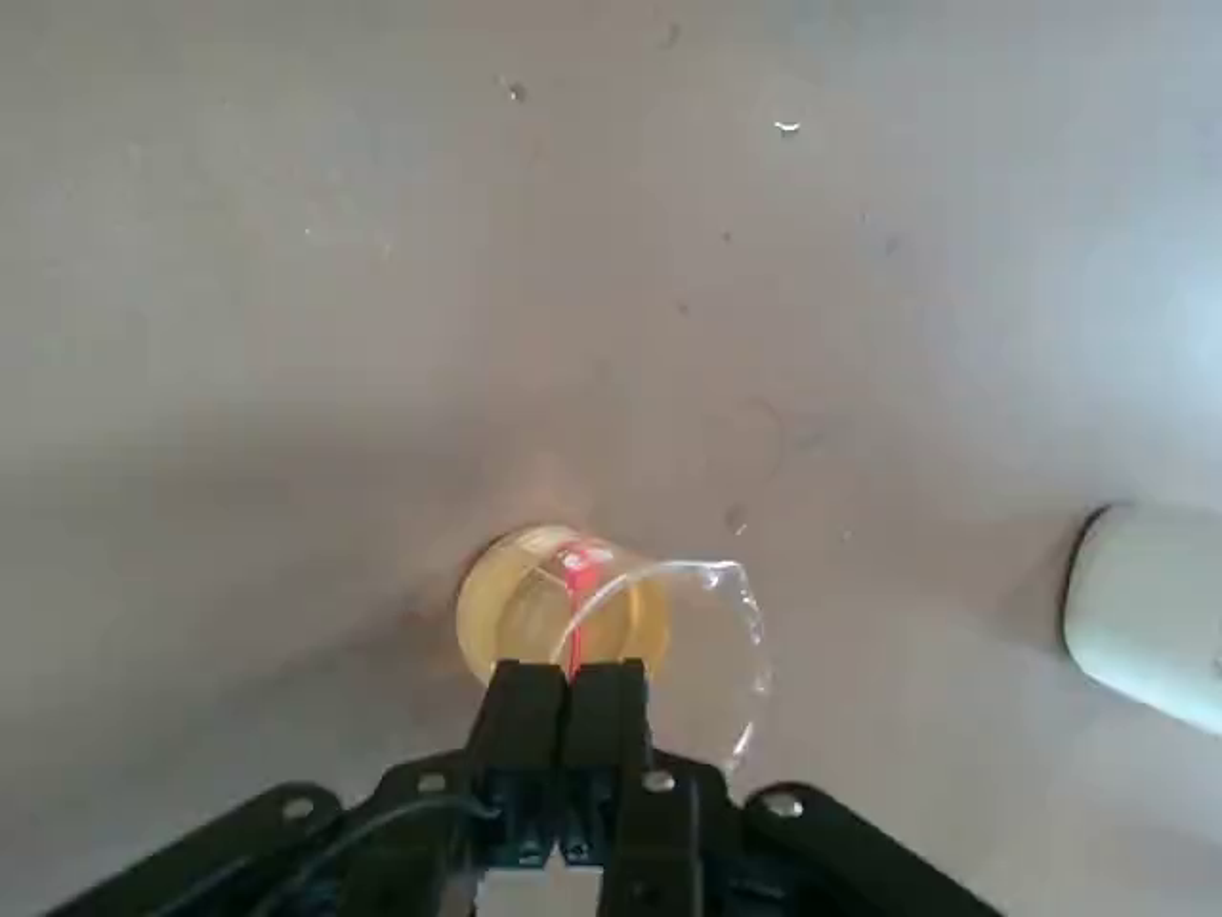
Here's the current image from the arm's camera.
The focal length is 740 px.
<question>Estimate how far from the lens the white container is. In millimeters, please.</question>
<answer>420 millimeters</answer>
